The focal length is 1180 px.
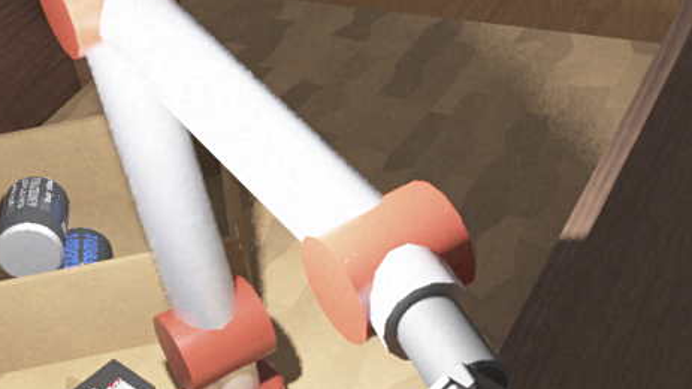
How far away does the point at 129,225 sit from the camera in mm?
1462

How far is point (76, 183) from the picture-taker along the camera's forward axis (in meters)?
1.497

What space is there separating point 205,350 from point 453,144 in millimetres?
554

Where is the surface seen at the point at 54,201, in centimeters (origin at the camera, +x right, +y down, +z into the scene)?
(-32.5, 0.7, 130.4)

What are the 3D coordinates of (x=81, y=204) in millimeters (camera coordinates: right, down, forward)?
(-342, 12, 1511)

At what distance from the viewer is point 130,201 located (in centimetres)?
150.2

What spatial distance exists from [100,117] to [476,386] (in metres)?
0.894

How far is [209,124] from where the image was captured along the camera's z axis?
2.799 feet

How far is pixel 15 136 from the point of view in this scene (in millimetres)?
1443

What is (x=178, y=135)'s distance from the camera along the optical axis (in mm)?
993

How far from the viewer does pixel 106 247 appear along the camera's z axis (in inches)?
53.14

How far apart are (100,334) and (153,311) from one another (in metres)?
0.064

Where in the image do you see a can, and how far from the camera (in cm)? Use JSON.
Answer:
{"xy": [33, 228], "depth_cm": 124.4}

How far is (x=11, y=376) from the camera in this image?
50.22 inches
